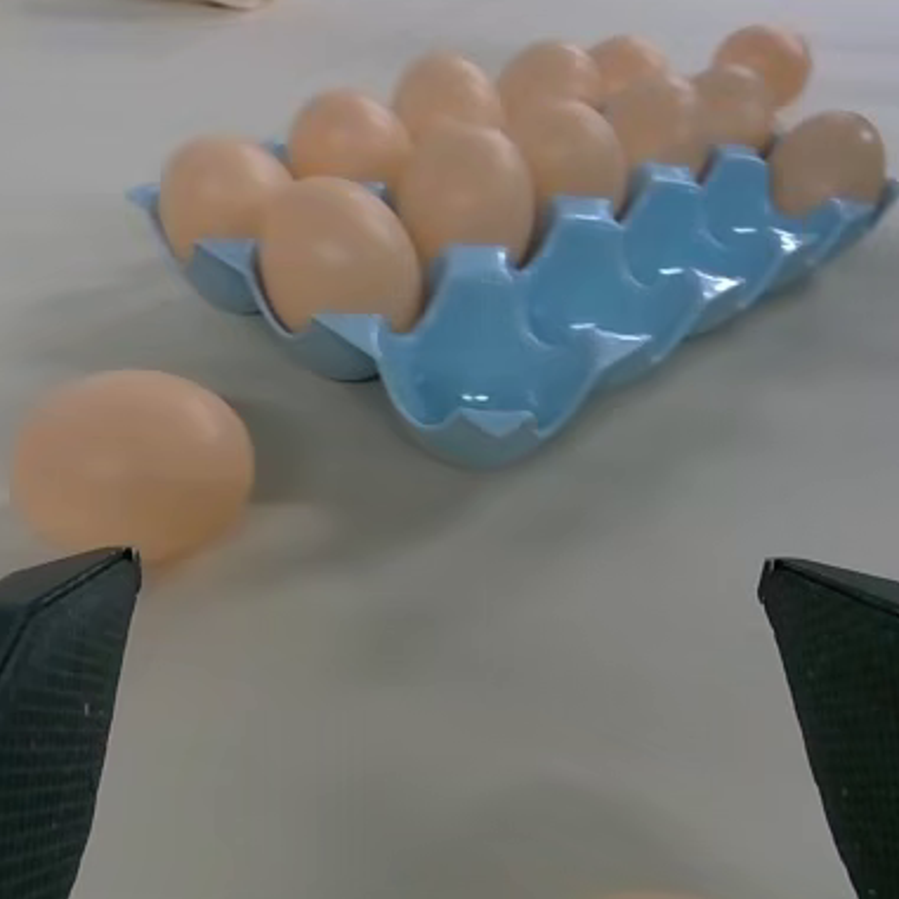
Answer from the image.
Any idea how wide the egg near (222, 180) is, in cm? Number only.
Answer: 3.6
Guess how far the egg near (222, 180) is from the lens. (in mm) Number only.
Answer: 246
